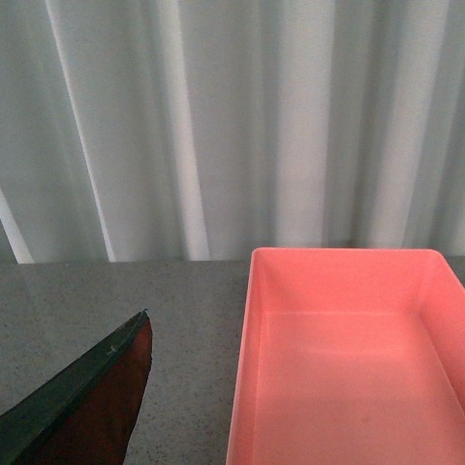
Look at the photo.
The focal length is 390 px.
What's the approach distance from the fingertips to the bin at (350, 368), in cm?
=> 24.1
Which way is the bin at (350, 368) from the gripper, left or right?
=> right
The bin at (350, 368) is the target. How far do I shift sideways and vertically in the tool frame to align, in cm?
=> 8.3 right, 29.3 down
